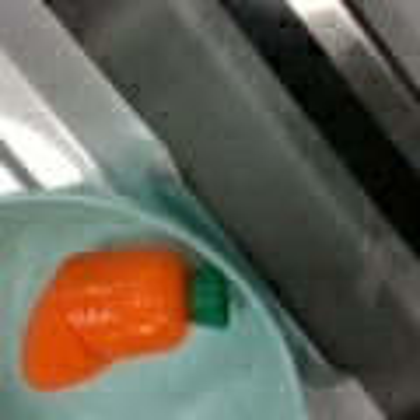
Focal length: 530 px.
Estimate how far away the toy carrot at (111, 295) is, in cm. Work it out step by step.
Real size ≈ 3.3 cm
Edges: (96, 255), (135, 356)
Size in the image = √((135 − 96)² + (356 − 255)²) = 108 px
Depth = focal length × real size / size in the image = 530 × 3.3 / 108 = 16.2 cm
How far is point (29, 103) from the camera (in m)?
0.178
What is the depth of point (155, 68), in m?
0.177
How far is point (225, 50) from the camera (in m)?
0.175
